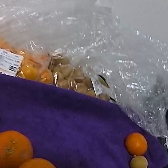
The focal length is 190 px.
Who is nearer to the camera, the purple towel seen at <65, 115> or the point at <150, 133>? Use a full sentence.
Between the purple towel seen at <65, 115> and the point at <150, 133>, the one that comes first in depth is the purple towel seen at <65, 115>.
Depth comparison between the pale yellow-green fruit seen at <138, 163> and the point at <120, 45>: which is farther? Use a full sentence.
Between the pale yellow-green fruit seen at <138, 163> and the point at <120, 45>, the object deeper in the scene is the point at <120, 45>.
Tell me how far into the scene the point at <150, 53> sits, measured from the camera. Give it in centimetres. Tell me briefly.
The depth of the point at <150, 53> is 31.6 centimeters.
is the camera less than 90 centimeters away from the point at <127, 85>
yes
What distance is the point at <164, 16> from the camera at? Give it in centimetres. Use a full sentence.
Relative to the camera, the point at <164, 16> sits at a depth of 48.8 centimeters.
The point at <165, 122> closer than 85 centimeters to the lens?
yes
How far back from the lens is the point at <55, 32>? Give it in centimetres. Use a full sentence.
Along the camera's viewing axis, the point at <55, 32> is 33.9 centimeters out.
